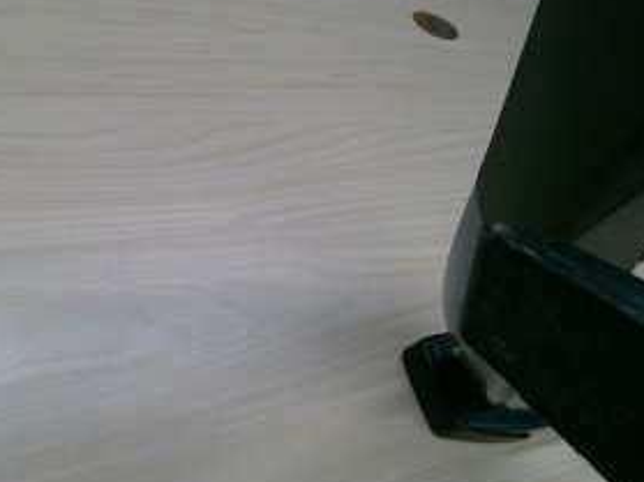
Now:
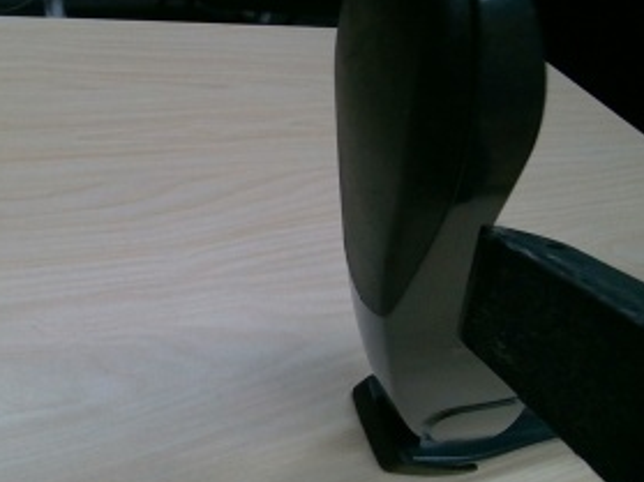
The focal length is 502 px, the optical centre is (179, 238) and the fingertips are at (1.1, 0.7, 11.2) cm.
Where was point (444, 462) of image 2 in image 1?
[497, 429]
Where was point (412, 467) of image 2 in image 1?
[465, 432]
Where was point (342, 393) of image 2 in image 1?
[393, 354]
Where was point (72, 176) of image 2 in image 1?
[106, 115]
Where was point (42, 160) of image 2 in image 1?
[74, 96]
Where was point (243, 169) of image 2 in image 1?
[284, 119]
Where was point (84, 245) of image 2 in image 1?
[121, 188]
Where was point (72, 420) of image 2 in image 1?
[116, 371]
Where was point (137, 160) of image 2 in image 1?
[174, 102]
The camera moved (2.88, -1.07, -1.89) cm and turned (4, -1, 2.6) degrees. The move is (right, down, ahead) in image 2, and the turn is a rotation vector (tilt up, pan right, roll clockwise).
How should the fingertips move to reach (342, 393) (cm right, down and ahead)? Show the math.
Same point in image 1: (393, 354)
Lens distortion: small
Corrected for the turn = (393, 354) rotated by (-4, 1, -2.6) degrees = (413, 382)
Shift in x = 413 - 342 = 71 px
Pixels from centre = 413 - 179 = 234 px
Depth = (focal length × move right - pixels from centre × move ahead) / shift = (502 × 2.88 - 234 × (-1.89)) / 71 = (1445.76 - (-442.26)) / 71 = 1888.02 / 71 = 26.6 cm
Right of the camera = (x - centre x) × depth / focal length = (342 - 179) × 26.6 / 502 = 8.6 cm
Down from the camera = (y - centre y) × depth / focal length = (393 - 238) × 26.6 / 502 = 8.2 cm
Offset = (right, down, depth) - fingertips = (8.6, 8.2, 26.6) - (1.1, 0.7, 11.2) = (7.5, 7.5, 15.4) cm
If I closed now, would that point be between the fingertips? no
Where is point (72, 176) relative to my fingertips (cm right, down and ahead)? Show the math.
Same point in image 1: (106, 115)
Lens distortion: small
Corrected for the turn = (106, 115) rotated by (-4, 1, -2.6) degrees = (111, 155)
Shift in x = 111 - 72 = 39 px
Pixels from centre = 111 - 179 = -68 px
Depth = (focal length × move right - pixels from centre × move ahead) / shift = (502 × 2.88 - (-68) × (-1.89)) / 39 = (1445.76 - 128.52) / 39 = 1317.24 / 39 = 33.8 cm
Right of the camera = (x - centre x) × depth / focal length = (72 - 179) × 33.8 / 502 = -7.2 cm
Down from the camera = (y - centre y) × depth / focal length = (176 - 238) × 33.8 / 502 = -4.2 cm
Offset = (right, down, depth) - fingertips = (-7.2, -4.2, 33.8) - (1.1, 0.7, 11.2) = (-8.3, -4.9, 22.6) cm
If I closed now, would that point be between the fingertips? no
